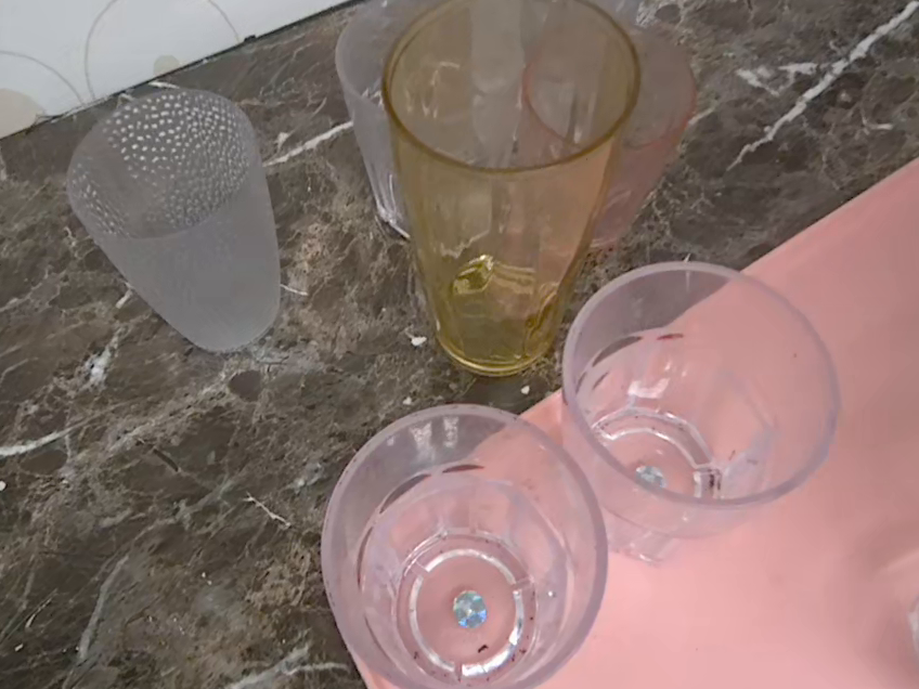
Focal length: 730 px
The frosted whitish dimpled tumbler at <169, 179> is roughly 6.8 centimetres across.
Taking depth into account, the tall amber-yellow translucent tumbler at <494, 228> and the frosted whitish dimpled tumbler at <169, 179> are 15.6 centimetres apart.
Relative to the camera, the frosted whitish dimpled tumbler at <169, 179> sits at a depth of 31.8 centimetres.
